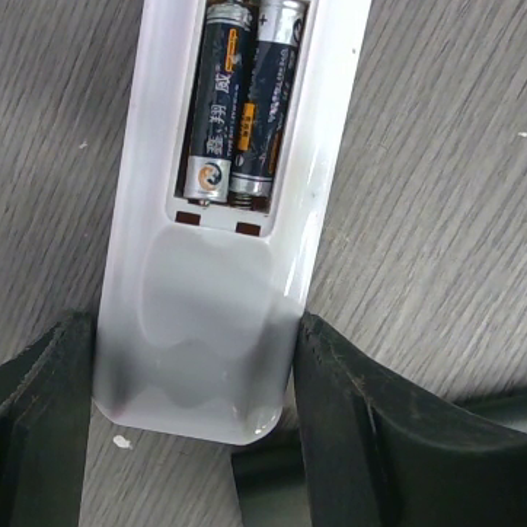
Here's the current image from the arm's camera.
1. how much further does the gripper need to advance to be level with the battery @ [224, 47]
That'd be 2.9cm.
